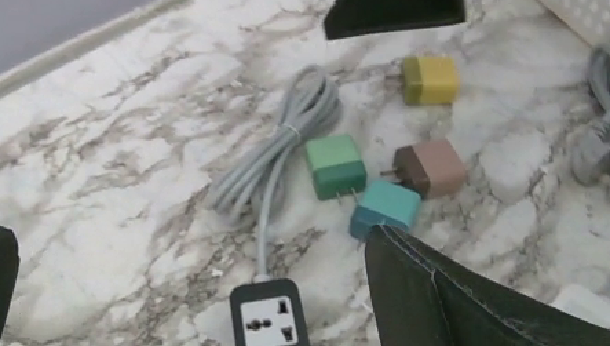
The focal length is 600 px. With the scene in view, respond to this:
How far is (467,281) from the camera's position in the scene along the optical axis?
10.8cm

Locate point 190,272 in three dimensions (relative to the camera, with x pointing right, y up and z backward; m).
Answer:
(-0.090, -0.077, -0.458)

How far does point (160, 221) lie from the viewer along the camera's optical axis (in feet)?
1.593

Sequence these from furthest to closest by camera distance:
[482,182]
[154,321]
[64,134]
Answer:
[64,134] → [482,182] → [154,321]

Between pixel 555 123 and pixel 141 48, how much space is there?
405 mm

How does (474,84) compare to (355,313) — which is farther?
(474,84)

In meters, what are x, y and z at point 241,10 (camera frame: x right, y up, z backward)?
(-0.071, 0.179, -0.650)

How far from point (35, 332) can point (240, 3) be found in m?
0.407

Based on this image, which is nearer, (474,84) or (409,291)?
(409,291)

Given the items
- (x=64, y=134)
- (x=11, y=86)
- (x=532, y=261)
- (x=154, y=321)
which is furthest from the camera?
(x=11, y=86)

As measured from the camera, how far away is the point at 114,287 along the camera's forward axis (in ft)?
1.474

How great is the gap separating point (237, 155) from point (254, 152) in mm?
70

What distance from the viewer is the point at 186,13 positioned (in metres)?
0.650

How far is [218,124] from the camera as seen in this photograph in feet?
1.800

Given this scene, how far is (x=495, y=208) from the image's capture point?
49.3 centimetres

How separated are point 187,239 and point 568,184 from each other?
30.9cm

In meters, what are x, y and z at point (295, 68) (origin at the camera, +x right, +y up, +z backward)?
(-0.011, 0.104, -0.593)

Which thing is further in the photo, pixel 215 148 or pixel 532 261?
pixel 215 148

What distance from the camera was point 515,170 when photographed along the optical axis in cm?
51.6

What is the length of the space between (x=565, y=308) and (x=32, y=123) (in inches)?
18.75

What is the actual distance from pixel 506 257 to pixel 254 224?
0.192m

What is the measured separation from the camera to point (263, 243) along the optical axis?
44.8 centimetres

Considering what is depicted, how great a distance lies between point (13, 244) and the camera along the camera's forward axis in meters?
0.138
